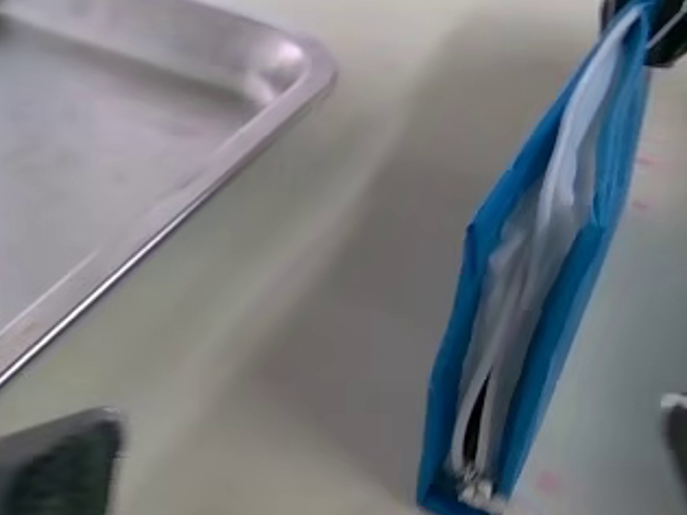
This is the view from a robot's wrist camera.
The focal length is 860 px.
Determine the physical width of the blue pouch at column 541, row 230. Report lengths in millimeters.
roughly 29mm
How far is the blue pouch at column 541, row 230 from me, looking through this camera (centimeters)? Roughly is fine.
roughly 18cm
